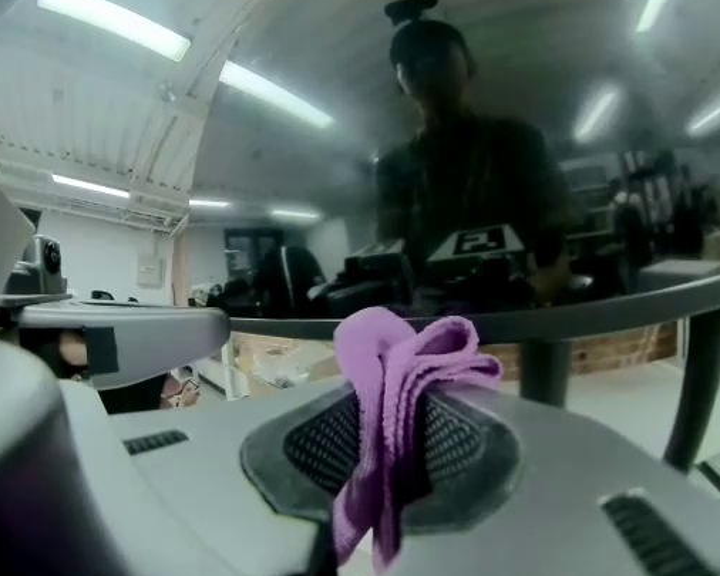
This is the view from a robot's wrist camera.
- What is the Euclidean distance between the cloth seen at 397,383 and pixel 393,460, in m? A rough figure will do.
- 0.04 m
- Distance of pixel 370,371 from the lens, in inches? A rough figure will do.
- 4 in
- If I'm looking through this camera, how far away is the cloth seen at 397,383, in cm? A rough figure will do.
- 9 cm
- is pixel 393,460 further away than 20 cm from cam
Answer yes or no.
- no
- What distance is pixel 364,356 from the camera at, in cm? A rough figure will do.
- 10 cm
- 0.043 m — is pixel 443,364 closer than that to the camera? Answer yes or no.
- no
